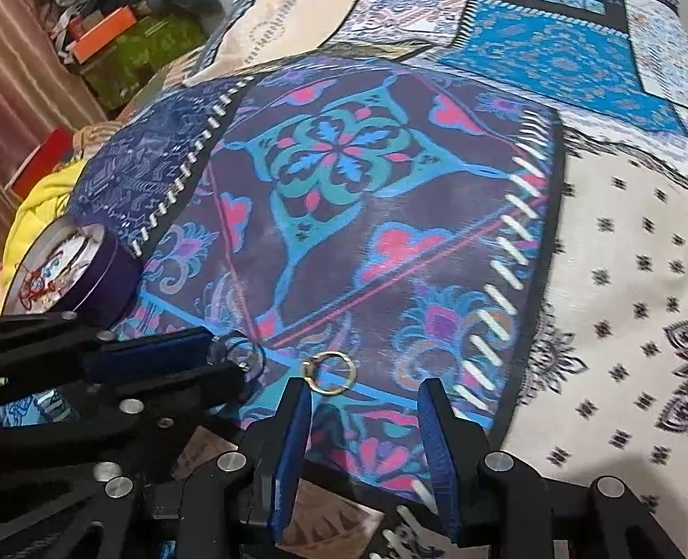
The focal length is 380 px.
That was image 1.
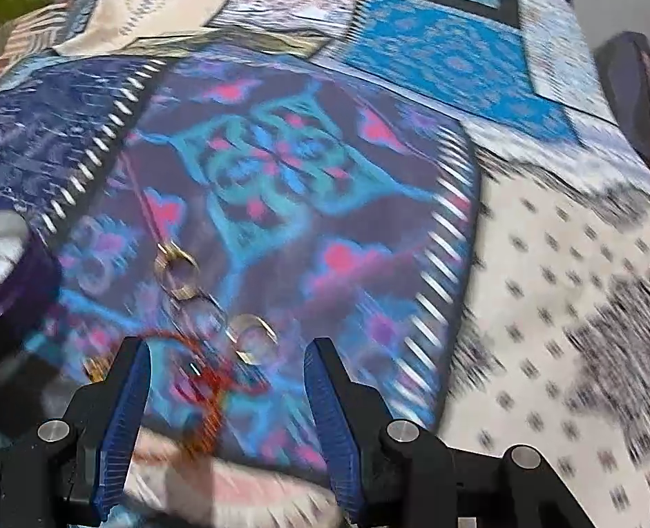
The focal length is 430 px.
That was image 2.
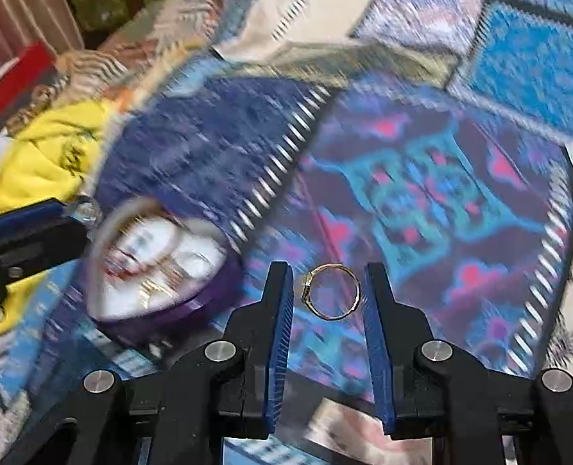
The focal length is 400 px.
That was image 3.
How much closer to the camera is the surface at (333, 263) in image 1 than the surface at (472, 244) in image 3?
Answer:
6.2 centimetres
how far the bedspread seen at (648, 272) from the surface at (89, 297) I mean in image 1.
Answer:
approx. 25.3 centimetres
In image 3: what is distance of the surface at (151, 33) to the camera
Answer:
approx. 96.6 centimetres
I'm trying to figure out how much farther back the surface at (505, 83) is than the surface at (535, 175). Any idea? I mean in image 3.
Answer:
approx. 14.4 centimetres
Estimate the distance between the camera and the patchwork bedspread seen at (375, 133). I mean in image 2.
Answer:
approx. 23.0 centimetres
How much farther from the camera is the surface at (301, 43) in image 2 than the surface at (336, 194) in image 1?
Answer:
18.0 centimetres
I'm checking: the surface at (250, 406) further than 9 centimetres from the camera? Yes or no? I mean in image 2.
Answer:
yes
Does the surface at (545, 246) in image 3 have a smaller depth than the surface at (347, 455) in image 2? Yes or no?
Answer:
no
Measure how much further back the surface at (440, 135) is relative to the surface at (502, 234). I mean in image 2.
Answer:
approx. 4.3 centimetres
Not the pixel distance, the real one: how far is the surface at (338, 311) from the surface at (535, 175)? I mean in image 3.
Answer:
approx. 16.6 centimetres
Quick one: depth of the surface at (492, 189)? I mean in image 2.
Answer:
approx. 20.5 centimetres
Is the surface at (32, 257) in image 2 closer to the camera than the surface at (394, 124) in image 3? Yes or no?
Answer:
yes
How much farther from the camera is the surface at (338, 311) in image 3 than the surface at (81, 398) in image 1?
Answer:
7.8 centimetres
